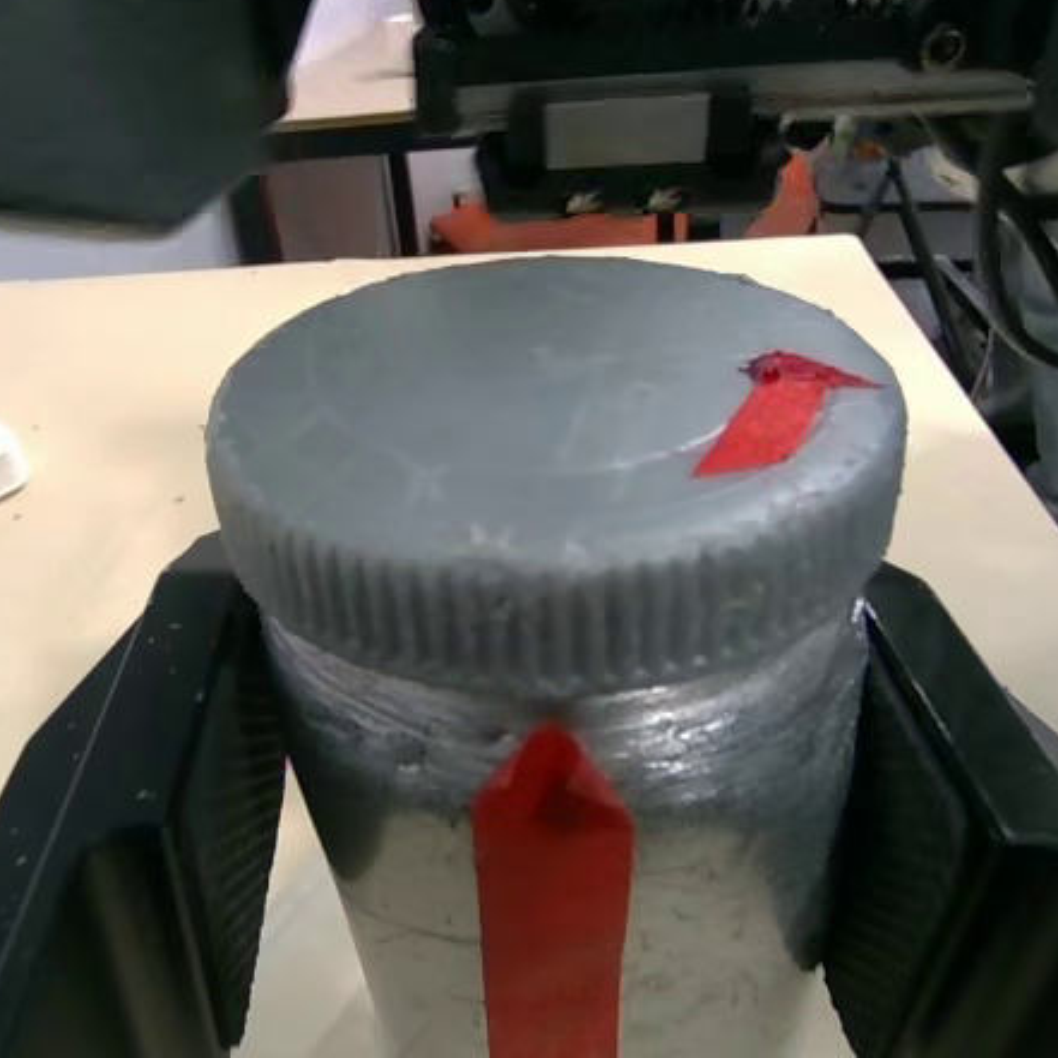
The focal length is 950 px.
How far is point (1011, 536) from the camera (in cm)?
34.6
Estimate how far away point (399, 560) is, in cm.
5.5
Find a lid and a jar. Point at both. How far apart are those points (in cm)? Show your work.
Lid: pixel (548, 459), depth ≈ 6.0 cm
Jar: pixel (557, 917), depth ≈ 6.3 cm
Offset in the image plane ≈ 3.1 cm
Depth offset = 6.3 - 6.0 = 0.3 cm
Total distance = √(offset in the image plane² + depth offset²) = √(3.1² + 0.3²) = 3.1 cm
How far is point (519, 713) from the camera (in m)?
0.058
